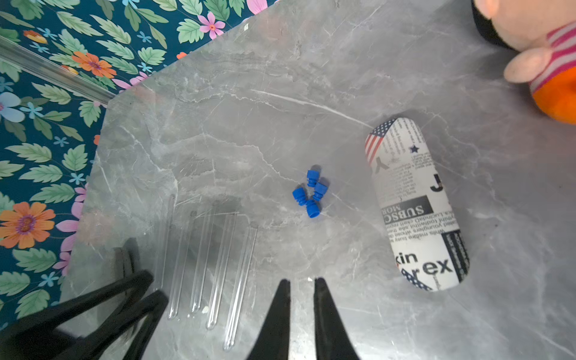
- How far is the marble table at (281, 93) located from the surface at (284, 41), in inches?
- 4.1 inches
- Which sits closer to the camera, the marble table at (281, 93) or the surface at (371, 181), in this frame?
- the surface at (371, 181)
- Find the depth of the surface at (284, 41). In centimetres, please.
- 36.8 centimetres
